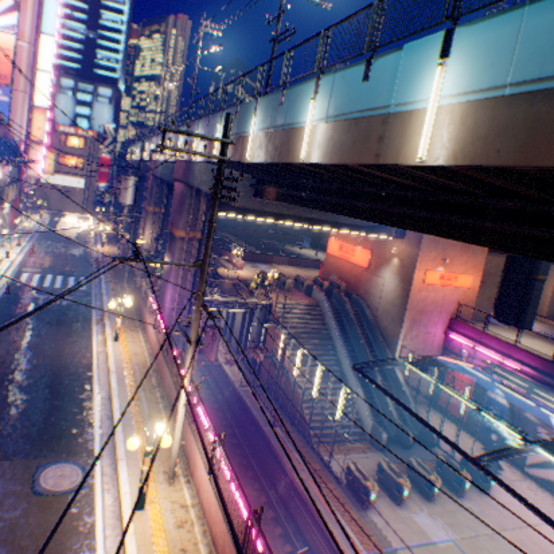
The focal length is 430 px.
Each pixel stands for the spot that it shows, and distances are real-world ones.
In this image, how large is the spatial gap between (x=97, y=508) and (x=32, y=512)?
1.48 meters

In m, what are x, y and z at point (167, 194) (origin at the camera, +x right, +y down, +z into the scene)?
(-10.09, -7.63, 38.05)

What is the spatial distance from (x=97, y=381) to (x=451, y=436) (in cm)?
2469

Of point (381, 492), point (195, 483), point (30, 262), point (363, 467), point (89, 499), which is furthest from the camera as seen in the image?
point (30, 262)

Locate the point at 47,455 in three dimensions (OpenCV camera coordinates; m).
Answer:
(-6.67, 5.10, 12.41)

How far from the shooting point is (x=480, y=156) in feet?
23.9

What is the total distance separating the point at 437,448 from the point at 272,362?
12021mm

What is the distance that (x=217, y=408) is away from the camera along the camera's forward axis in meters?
30.9

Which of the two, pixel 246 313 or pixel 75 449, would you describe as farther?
pixel 246 313

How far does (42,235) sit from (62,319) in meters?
24.8

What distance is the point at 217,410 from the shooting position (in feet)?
100

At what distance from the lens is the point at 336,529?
67.6 feet

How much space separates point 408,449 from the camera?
28451 mm

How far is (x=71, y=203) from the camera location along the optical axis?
2543 inches

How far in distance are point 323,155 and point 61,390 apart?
41.4 feet

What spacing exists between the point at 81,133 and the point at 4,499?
63.2 meters

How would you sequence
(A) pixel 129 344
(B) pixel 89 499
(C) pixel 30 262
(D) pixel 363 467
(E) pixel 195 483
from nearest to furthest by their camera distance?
(B) pixel 89 499, (E) pixel 195 483, (A) pixel 129 344, (D) pixel 363 467, (C) pixel 30 262

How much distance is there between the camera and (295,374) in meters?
28.6

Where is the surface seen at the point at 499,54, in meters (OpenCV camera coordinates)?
(3.59, -3.64, 7.01)

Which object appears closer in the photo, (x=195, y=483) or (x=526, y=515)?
(x=195, y=483)

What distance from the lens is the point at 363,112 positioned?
10.3 metres

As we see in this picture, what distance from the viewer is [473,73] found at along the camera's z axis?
745 cm
